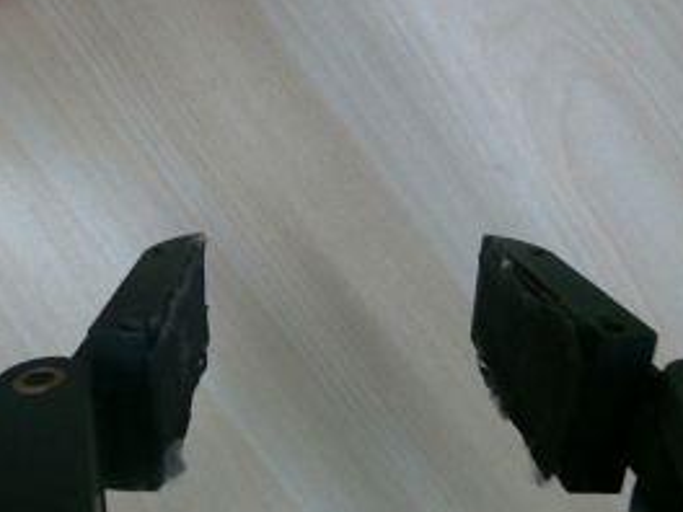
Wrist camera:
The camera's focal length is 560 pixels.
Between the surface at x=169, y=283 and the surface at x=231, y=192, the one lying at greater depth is the surface at x=231, y=192.
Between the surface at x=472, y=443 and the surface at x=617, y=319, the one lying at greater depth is the surface at x=472, y=443.
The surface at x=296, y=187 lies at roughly 7 inches from the camera.
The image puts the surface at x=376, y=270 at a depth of 7 inches.
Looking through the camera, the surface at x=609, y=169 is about 7 inches away.
